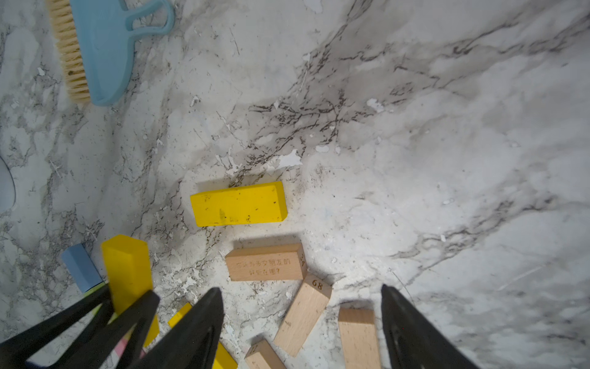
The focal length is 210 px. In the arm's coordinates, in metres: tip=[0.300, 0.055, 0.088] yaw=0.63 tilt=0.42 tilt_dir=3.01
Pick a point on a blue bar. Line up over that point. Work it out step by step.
Blue bar: at (82, 266)
Going straight down, the gripper lands at: (328, 229)
Gap right in the picture ≈ -0.335 m
Gap up in the picture ≈ -0.091 m
Picture right, in the arm's axes = (cos(yaw), sin(yaw)) = (cos(0.63), sin(0.63)) = (0.808, 0.589)
Picture up, in the arm's axes = (-sin(yaw), cos(yaw)) = (-0.589, 0.808)
Move = gap right × picture right + gap up × picture up = -0.335 × (0.808, 0.589) + (-0.091) × (-0.589, 0.808) = (-0.217, -0.271) m
Target = tip + move = (0.300, 0.055) + (-0.217, -0.271) = (0.083, -0.216) m
Length of the move = √((-0.217)² + (-0.271)²) = 0.347 m
Lined up before moving (within 0.02 m)? 0.347 ≥ 0.02, so no
